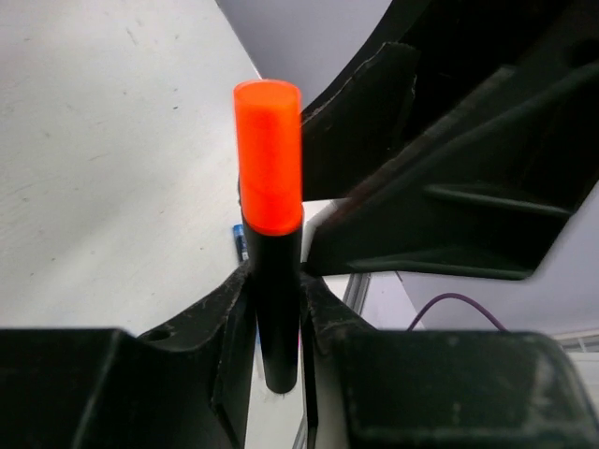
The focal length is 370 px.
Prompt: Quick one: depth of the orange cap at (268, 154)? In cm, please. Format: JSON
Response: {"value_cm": 7.8}

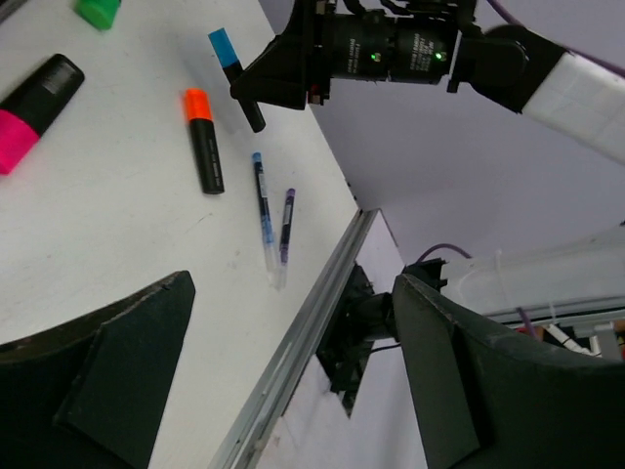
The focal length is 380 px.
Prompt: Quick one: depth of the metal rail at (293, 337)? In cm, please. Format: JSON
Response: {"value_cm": 43.1}

